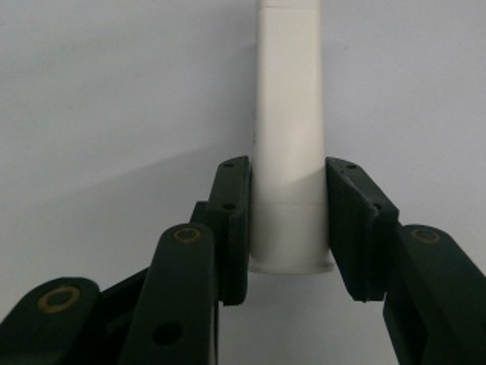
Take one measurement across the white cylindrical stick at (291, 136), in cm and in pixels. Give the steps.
Actual size ≈ 2.0 cm
Edge pixels: (255, 136), (322, 136)
Size in the image = 322 − 255 = 67 px
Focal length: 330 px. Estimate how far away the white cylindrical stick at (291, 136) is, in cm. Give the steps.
Distance from the camera = focal length × actual size / size in the image = 330 × 2.0 / 67 = 9.9 cm
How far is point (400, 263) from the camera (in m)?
0.070
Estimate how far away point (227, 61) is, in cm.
12.7
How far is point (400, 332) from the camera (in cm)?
7.0
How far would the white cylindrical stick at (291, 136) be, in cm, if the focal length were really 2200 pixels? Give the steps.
Distance from the camera = focal length × actual size / size in the image = 2200 × 2.0 / 67 = 65.7 cm
